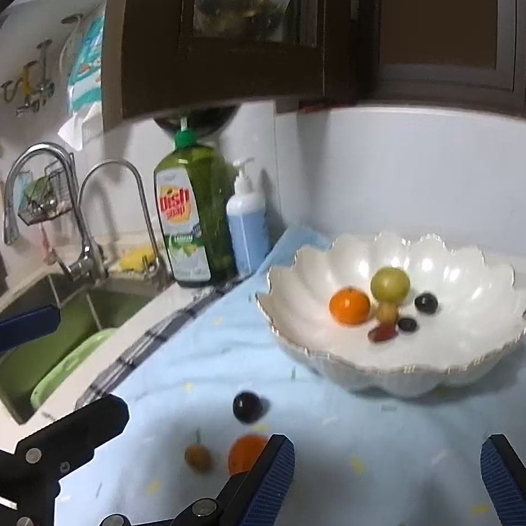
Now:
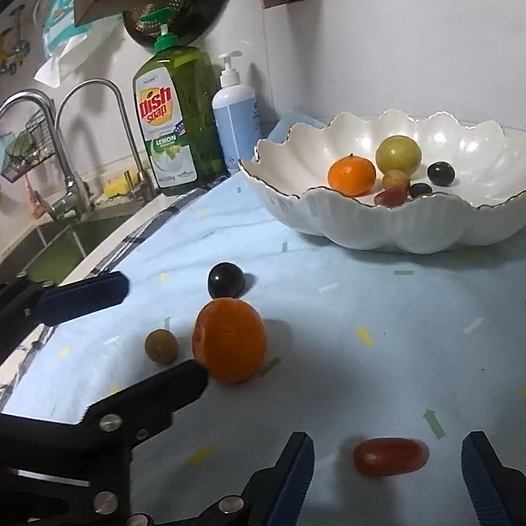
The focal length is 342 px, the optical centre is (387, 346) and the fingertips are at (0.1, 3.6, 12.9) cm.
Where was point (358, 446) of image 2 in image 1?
out of view
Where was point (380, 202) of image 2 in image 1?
[373, 338]
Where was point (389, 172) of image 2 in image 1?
[381, 303]
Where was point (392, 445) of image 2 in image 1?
out of view
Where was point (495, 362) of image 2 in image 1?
[454, 486]
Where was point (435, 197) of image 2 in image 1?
[414, 364]
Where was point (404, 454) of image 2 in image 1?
out of view
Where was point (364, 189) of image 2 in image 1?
[360, 319]
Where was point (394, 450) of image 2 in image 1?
out of view
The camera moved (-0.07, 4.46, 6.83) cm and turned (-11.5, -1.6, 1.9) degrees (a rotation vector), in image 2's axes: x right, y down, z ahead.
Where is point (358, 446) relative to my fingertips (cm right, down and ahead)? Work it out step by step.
Match in image 1: out of view, so can't triangulate
Depth by eye ~ 14.3 cm
Right of the camera = (x - centre x) * depth / focal length = (358 - 387) * 14.3 / 342 = -1.2 cm
Down from the camera = (y - centre y) * depth / focal length = (446 - 346) * 14.3 / 342 = 4.2 cm
From the fingertips = (right, down, depth) - fingertips = (-1.2, 4.2, 14.3) - (0.1, 3.6, 12.9) = (-1.3, 0.6, 1.4) cm
Between the fingers? maybe
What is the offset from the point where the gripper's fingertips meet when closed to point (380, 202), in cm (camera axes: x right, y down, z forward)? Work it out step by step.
Match in image 1: (373, 338)
Lens distortion: too large to triangulate
Depth by eye ~ 27.4 cm
Right of the camera ~ -0.6 cm
Down from the camera ~ -12.3 cm
From the fingertips = (right, down, depth) - fingertips = (-0.6, -12.3, 27.4) - (0.1, 3.6, 12.9) = (-0.7, -15.9, 14.5) cm
Between the fingers? no
